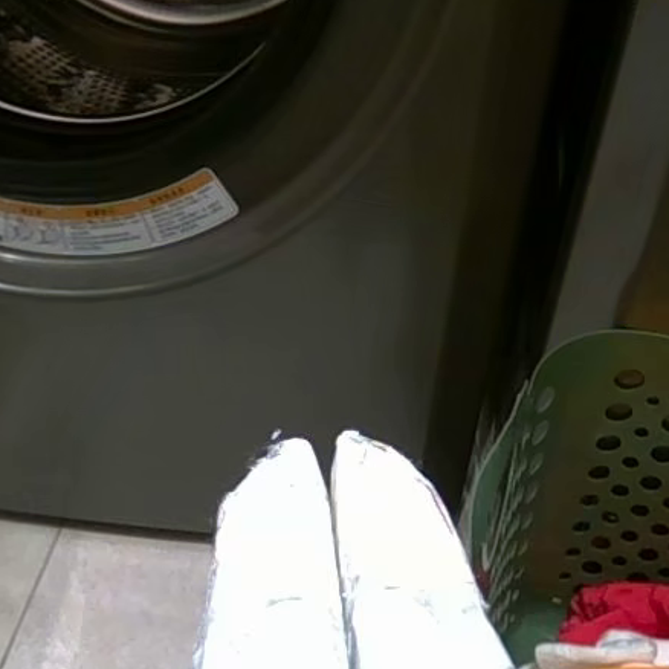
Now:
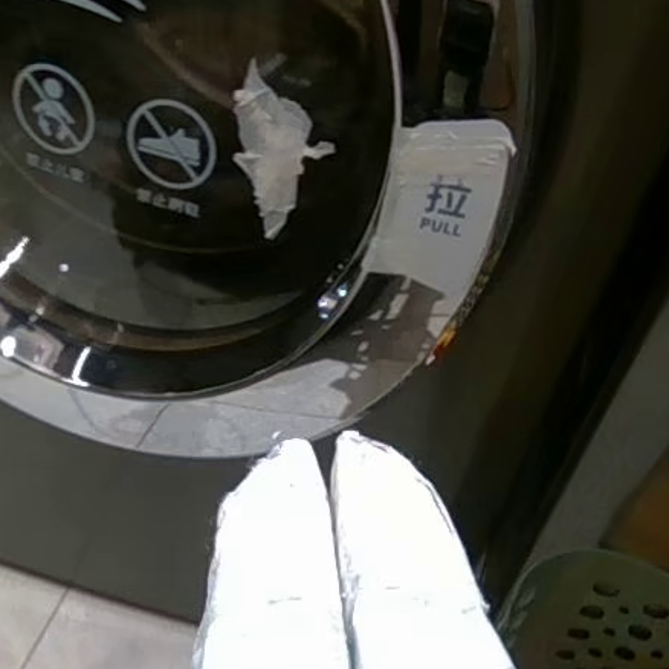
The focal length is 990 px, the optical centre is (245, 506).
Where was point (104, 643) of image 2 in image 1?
[107, 574]
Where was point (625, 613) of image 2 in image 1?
[655, 404]
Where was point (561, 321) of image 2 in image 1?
[527, 68]
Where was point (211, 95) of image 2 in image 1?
out of view
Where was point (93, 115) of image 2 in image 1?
out of view
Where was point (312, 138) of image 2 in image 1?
out of view
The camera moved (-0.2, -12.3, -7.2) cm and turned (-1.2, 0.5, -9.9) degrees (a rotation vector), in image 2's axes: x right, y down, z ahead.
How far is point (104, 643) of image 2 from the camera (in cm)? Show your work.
Match in image 1: (107, 574)
Lens distortion: small
With the camera's turn undone = (107, 574) rotated by (1.2, -0.5, 9.9) degrees = (91, 528)
Disparity in y = 528 - 643 = -115 px
Pixels from centre = 528 - 506 = 22 px
Depth = (focal length * move down - pixels from centre * move ahead) / disparity = (990 * (-12.3) - 22 * (-7.2)) / (-115) = (-12177 - (-158.4)) / (-115) = -12018.6 / (-115) = 104.5 cm
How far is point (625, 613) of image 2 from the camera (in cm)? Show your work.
Match in image 1: (655, 404)
Lens distortion: small
With the camera's turn undone = (655, 404) rotated by (1.2, -0.5, 9.9) degrees = (659, 455)
Disparity in y = 455 - 613 = -158 px
Pixels from centre = 455 - 506 = -51 px
Depth = (focal length * move down - pixels from centre * move ahead) / disparity = (990 * (-12.3) - (-51) * (-7.2)) / (-158) = (-12177 - 367.2) / (-158) = -12544.2 / (-158) = 79.4 cm
